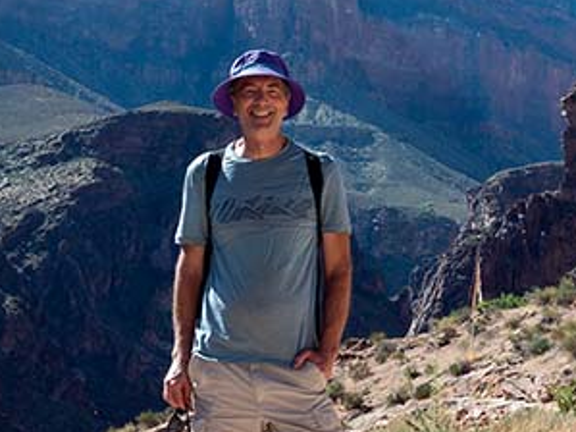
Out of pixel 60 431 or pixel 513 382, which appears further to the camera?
pixel 60 431

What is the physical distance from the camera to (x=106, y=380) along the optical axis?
62576 mm

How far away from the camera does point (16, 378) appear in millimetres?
55298

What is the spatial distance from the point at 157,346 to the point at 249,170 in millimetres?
68126

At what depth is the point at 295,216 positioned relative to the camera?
409 centimetres

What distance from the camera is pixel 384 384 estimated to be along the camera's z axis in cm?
2202

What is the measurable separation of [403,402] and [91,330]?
49202 millimetres

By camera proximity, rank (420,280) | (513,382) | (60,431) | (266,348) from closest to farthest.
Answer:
(266,348) < (513,382) < (60,431) < (420,280)

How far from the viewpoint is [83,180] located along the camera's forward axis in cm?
7289

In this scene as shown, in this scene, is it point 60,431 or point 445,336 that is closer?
point 445,336

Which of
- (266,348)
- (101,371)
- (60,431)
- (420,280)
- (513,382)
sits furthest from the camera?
(420,280)

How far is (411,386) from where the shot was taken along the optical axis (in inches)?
783

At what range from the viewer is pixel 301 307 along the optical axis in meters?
4.11

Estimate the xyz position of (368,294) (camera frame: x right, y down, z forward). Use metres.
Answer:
(5.53, 5.36, 72.79)

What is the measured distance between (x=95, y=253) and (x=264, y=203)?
2720 inches

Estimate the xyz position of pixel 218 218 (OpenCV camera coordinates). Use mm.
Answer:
(-276, 11, 4172)

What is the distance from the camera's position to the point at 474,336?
23080 mm

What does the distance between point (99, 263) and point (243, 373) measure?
228ft

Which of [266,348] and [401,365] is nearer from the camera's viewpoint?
[266,348]

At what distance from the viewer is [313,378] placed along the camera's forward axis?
4114 mm

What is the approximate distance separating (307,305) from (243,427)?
0.53 m

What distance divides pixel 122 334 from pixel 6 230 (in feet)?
33.9

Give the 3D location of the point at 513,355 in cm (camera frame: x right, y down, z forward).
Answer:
(415, 258, 1971)
